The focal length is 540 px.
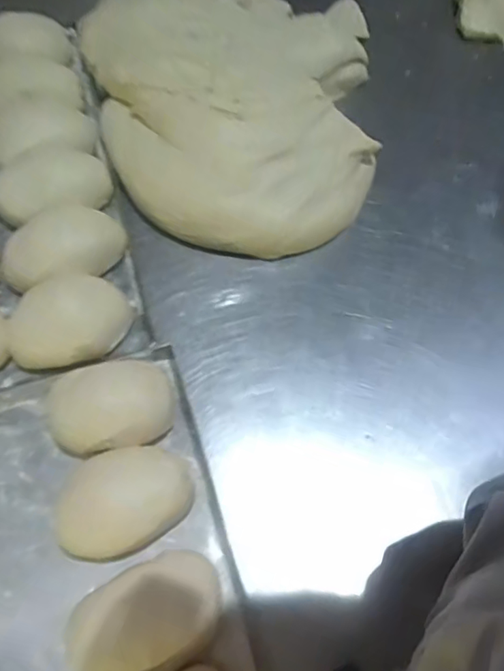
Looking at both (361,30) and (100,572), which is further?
(361,30)

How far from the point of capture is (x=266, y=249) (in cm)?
65.3

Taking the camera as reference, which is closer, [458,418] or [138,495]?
[138,495]

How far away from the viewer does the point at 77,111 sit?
2.379 feet

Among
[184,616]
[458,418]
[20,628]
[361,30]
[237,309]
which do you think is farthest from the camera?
[361,30]

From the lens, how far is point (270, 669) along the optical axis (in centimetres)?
45.8

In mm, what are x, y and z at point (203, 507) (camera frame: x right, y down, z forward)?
(-47, 167, 515)

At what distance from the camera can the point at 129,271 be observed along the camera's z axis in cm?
64.1

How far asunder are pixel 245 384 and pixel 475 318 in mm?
281

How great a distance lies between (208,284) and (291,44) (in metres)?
0.364

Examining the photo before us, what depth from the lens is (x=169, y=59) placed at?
0.676 meters

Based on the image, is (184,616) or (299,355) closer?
(184,616)

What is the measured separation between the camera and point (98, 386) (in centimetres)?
50.9

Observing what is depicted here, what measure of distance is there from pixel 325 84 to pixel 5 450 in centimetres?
63.6

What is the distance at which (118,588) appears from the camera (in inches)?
16.71

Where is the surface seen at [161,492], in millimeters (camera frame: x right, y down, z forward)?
(-81, 142, 481)

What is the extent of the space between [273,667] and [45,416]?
32.7 centimetres

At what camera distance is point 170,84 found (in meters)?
0.658

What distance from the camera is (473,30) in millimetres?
844

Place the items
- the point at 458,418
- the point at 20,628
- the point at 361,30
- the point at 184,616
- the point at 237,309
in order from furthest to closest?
the point at 361,30 → the point at 237,309 → the point at 458,418 → the point at 20,628 → the point at 184,616

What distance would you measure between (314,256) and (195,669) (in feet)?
1.464

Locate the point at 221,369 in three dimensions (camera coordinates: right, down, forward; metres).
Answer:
(-0.033, 0.038, 0.584)

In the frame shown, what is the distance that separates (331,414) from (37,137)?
1.741 feet
